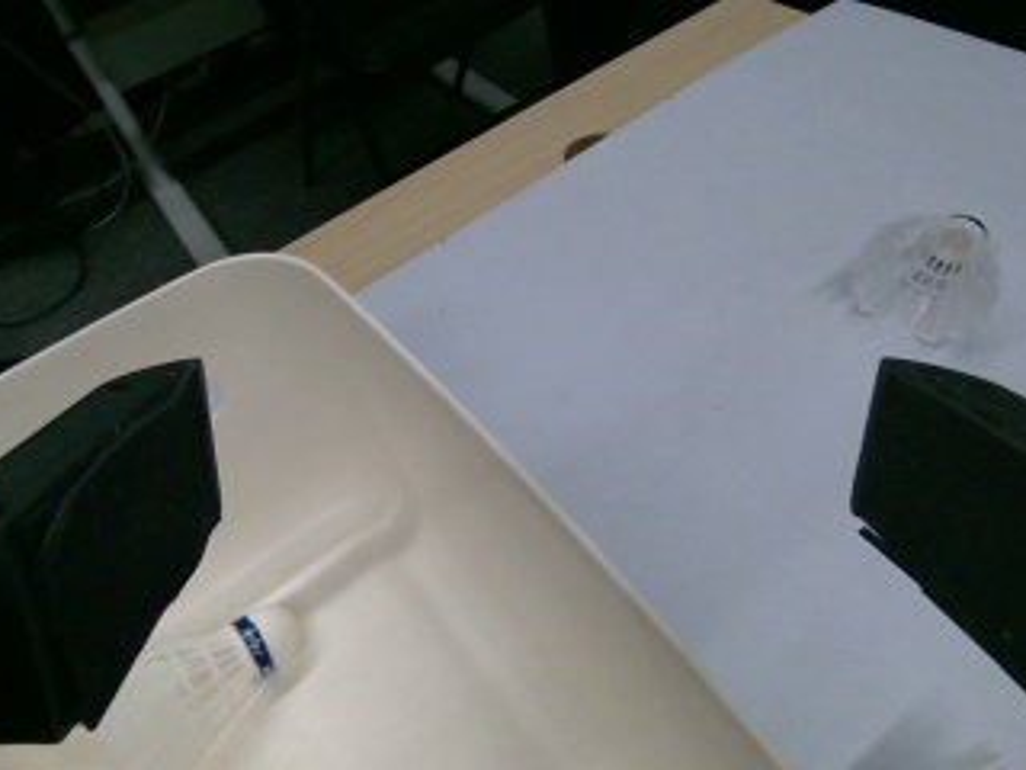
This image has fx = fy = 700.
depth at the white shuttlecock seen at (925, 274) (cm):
36.7
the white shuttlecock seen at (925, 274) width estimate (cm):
7.5
